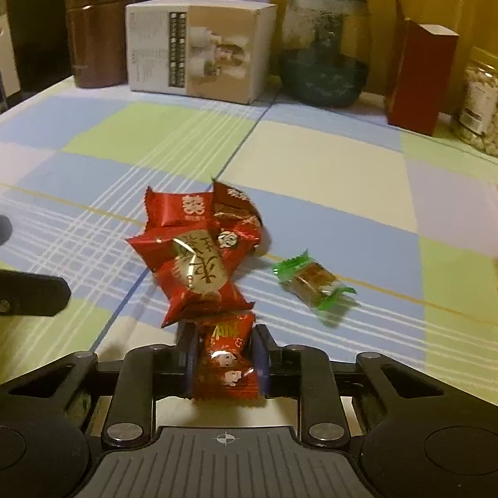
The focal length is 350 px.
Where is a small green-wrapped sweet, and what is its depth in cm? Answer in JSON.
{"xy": [301, 275], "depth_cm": 18.9}
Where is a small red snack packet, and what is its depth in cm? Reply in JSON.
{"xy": [224, 374], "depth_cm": 12.7}
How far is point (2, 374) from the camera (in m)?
0.152
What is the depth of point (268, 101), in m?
0.433
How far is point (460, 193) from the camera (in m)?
0.284
